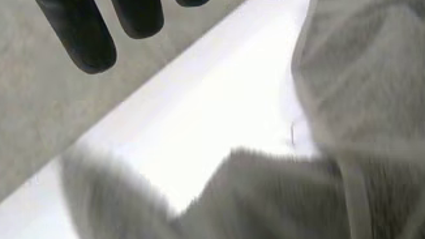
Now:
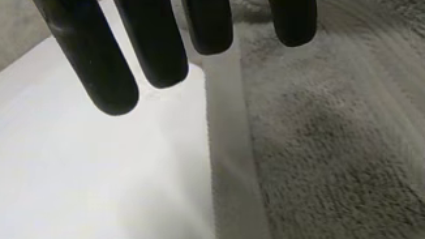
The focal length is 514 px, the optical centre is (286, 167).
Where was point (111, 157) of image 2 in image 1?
out of view
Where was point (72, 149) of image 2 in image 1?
out of view
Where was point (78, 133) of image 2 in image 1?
out of view
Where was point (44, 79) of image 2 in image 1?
out of view
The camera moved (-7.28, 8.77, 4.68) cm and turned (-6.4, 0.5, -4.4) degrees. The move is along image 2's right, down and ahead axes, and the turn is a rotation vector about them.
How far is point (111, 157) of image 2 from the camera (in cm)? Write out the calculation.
Same point in image 1: out of view, so can't triangulate
Estimated depth ≈ 28.0 cm
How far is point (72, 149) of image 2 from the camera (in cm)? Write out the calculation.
Same point in image 1: out of view, so can't triangulate
Estimated depth ≈ 31.5 cm
